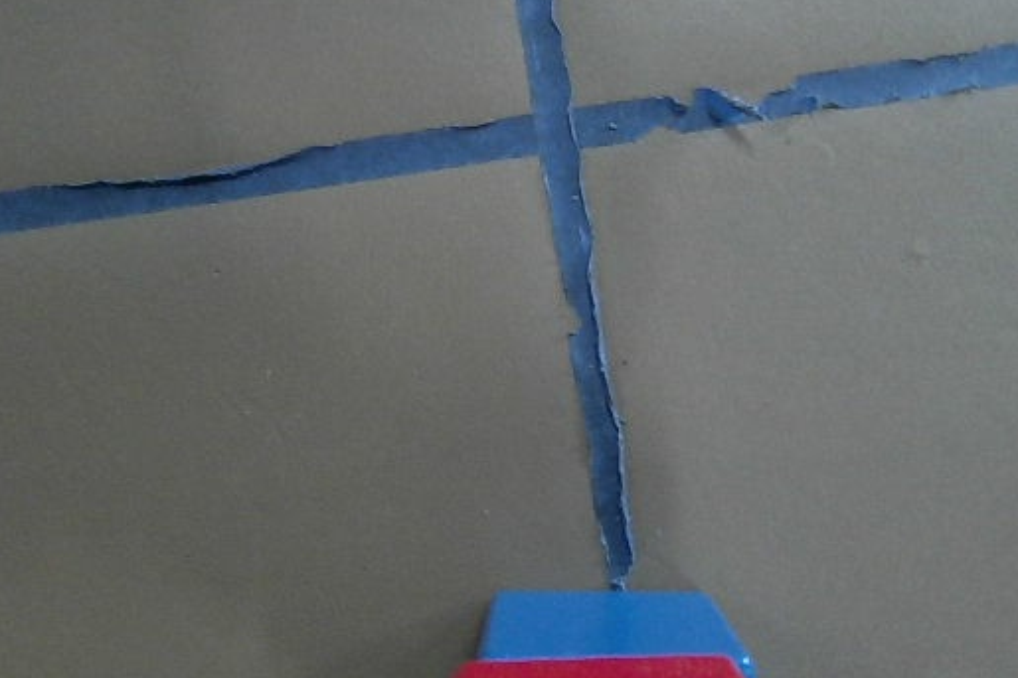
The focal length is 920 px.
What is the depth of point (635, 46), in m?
0.22
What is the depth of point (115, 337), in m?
0.21
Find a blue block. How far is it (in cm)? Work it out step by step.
Pixel: (534, 625)
Edges: (488, 616), (738, 638)
Apparent size = √((738 - 488)² + (638 - 616)²) = 251 px
True size ≈ 5.1 cm
Distance = focal length × true size / apparent size = 920 × 5.1 / 251 = 18.7 cm
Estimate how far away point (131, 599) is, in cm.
20.8
